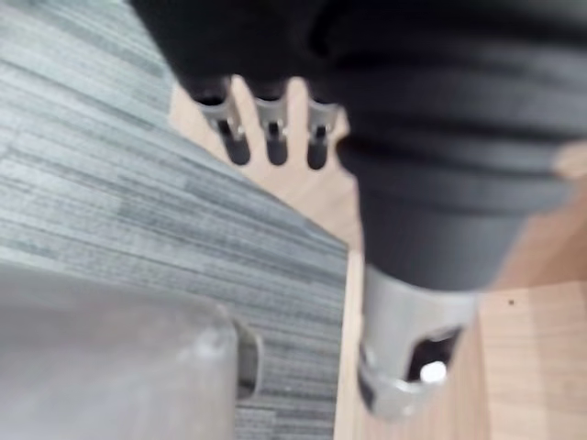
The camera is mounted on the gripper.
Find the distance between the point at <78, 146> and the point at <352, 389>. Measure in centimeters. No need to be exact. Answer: 59
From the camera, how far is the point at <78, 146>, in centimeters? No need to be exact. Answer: 42
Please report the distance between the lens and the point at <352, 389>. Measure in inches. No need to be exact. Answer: 19
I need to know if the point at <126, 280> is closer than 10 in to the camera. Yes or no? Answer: no
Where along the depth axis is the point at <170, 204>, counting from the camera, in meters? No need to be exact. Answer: 0.46
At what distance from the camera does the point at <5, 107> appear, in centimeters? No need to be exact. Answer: 39
